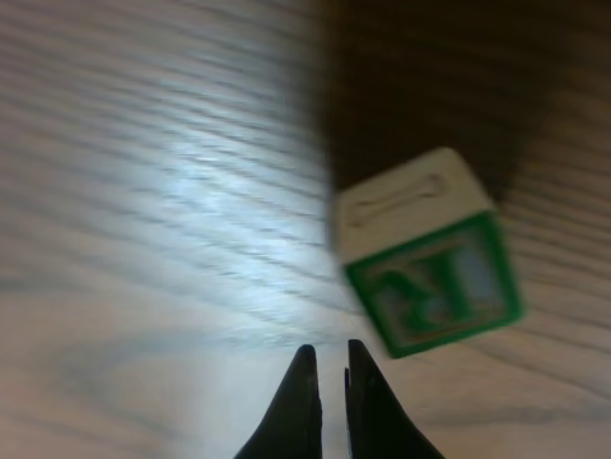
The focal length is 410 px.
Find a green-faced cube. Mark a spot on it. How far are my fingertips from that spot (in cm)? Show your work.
Where the fingertips would meet: pixel (320, 379), depth: about 9.5 cm
Green-faced cube: pixel (421, 249), depth: about 7.7 cm
Forward = object depth - fingertip depth = 7.7 - 9.5 = -1.8 cm
Right of the fingertips: about 1.9 cm
Down from the fingertips: about -3.1 cm
Straight-line distance = sqrt(forward^2 + right^2 + down^2) = sqrt((-1.8)^2 + 1.9^2 + (-3.1)^2) = 4.1 cm
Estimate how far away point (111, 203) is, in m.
0.107
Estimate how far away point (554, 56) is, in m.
0.085
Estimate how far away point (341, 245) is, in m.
0.085
